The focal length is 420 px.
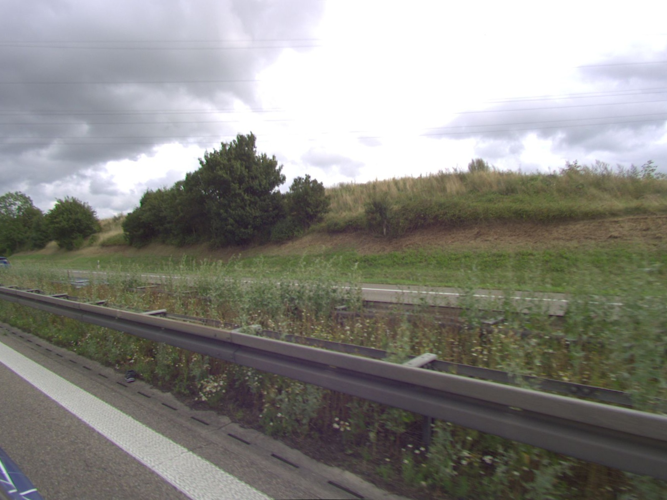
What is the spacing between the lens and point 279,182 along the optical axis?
34.1 metres

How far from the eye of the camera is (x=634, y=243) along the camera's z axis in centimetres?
1638

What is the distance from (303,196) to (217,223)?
797 cm

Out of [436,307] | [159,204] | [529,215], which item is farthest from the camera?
[159,204]

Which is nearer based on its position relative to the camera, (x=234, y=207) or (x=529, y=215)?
(x=529, y=215)

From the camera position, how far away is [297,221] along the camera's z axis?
101 ft

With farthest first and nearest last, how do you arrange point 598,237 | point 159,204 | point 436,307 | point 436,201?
1. point 159,204
2. point 436,201
3. point 598,237
4. point 436,307

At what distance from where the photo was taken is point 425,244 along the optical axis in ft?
74.1

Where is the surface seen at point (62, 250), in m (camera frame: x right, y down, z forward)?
(-43.41, 0.13, 65.64)

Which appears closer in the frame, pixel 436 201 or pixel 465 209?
pixel 465 209

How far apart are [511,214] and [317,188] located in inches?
553

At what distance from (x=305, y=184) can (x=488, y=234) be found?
1411 cm

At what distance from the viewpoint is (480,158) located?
32384 millimetres

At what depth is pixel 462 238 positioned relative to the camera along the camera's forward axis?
21625 millimetres

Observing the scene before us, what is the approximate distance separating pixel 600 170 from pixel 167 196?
36865 mm

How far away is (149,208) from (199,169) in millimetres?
7667

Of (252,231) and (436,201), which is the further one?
(252,231)

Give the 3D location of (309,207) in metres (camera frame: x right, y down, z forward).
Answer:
(-1.72, -2.98, 29.98)

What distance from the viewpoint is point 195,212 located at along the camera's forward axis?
1440 inches

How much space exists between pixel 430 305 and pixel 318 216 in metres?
25.7

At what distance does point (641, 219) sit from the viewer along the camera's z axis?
57.0 ft

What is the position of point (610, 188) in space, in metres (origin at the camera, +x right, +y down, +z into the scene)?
(14.45, -3.13, 21.99)

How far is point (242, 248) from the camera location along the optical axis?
33389 millimetres
